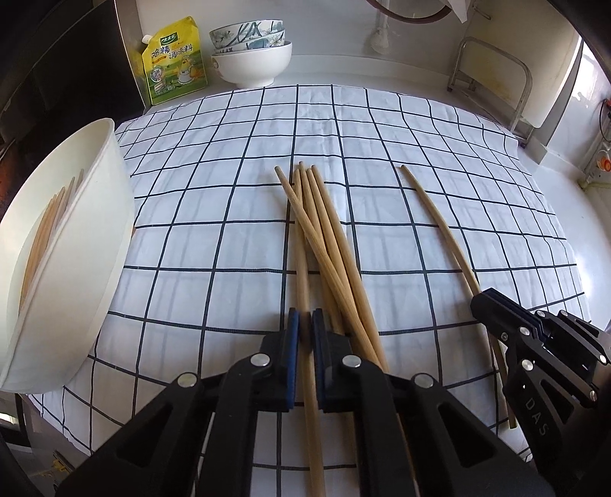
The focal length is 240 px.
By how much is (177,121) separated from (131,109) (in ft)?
0.64

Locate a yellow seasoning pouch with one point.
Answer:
(174, 63)

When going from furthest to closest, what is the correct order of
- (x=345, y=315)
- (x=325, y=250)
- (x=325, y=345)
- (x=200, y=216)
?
(x=200, y=216) → (x=325, y=250) → (x=345, y=315) → (x=325, y=345)

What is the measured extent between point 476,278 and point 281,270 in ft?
0.47

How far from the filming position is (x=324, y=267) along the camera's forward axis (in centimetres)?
13.8

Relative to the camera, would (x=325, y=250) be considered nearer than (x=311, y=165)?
Yes

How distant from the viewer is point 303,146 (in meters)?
0.21

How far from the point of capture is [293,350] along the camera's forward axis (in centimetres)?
8.5

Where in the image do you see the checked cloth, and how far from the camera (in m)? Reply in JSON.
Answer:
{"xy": [229, 191], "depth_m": 0.181}

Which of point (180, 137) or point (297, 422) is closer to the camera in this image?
point (297, 422)

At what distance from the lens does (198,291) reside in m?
0.14

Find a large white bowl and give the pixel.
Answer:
(88, 268)

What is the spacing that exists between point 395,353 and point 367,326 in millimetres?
24

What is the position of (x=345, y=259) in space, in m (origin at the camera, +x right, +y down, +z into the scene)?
(0.025, 0.002, 0.145)

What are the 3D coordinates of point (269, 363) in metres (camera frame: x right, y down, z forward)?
(-0.013, 0.037, 0.075)

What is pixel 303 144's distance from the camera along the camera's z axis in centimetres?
21.3

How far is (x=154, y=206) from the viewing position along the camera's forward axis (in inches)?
6.98

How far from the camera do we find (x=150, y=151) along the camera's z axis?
226mm

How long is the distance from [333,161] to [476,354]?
193 mm

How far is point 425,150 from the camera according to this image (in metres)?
0.22
